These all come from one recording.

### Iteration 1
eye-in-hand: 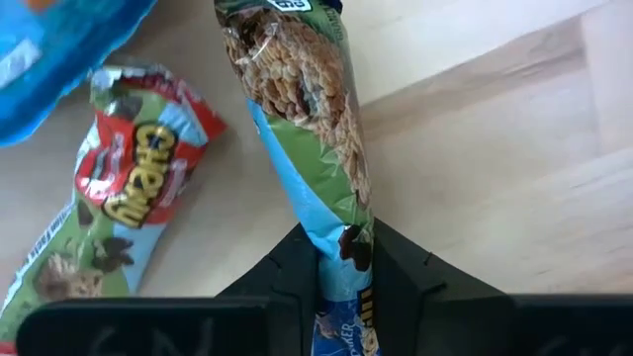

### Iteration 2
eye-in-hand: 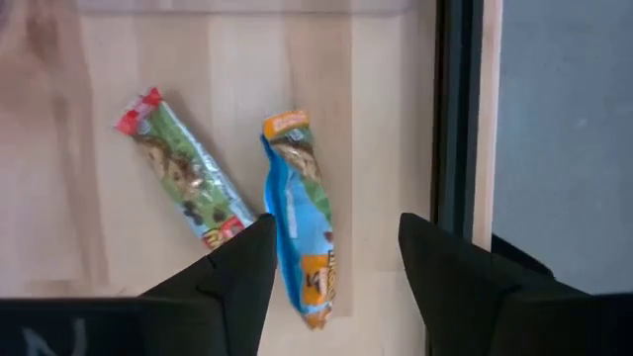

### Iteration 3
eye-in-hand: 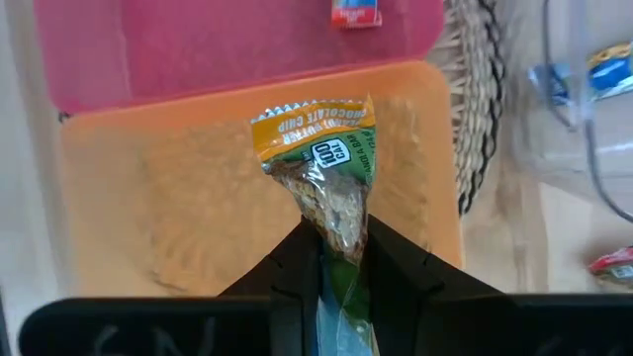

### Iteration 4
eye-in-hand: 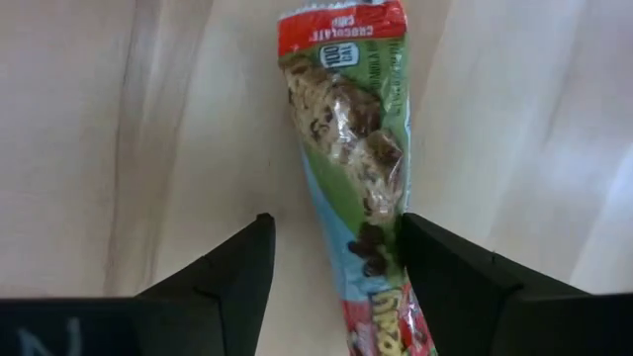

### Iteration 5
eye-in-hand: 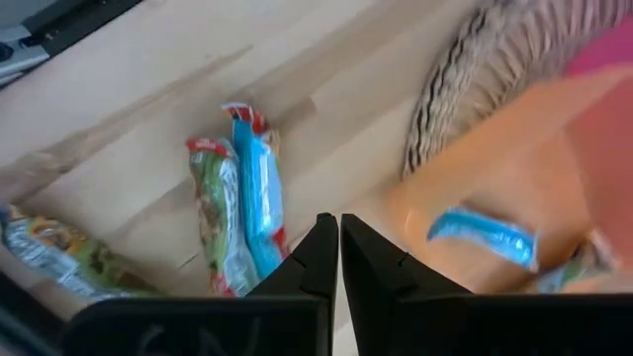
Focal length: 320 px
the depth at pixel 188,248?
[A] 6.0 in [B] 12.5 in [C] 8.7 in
[C]
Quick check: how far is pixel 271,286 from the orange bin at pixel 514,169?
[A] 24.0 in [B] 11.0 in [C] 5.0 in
[B]
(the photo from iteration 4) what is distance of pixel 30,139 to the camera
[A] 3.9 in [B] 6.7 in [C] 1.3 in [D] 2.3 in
[A]
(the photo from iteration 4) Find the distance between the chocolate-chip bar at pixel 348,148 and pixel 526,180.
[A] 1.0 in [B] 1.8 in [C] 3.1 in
[C]
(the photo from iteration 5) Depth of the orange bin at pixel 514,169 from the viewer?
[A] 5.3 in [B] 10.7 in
[B]
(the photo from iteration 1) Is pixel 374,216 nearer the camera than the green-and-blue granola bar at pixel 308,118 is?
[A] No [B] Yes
[A]
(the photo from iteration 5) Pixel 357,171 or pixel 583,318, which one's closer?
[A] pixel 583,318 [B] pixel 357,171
[A]
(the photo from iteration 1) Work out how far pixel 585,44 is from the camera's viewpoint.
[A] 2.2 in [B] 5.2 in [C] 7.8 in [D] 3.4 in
[D]
